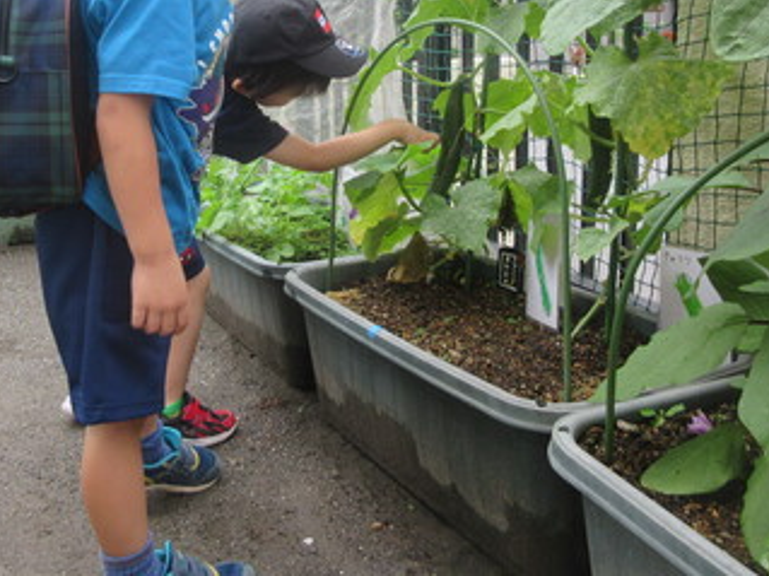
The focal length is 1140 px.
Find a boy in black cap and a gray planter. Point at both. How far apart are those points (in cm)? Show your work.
Boy in black cap: at (244, 136), depth: about 165.2 cm
Gray planter: at (259, 309), depth: about 196.9 cm
Gap in the image plane: about 29.9 cm
Depth gap = 196.9 - 165.2 = 31.7 cm
Straight-line distance = sqrt(gap in the image plane^2 + depth gap^2) = sqrt(29.9^2 + 31.7^2) = 43.6 cm
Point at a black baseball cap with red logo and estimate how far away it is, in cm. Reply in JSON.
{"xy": [290, 34], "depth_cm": 160.5}
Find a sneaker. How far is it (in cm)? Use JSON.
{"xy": [182, 466], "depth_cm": 156.7}
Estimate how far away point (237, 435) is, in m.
1.75
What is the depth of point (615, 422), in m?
1.21
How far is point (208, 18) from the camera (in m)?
1.29
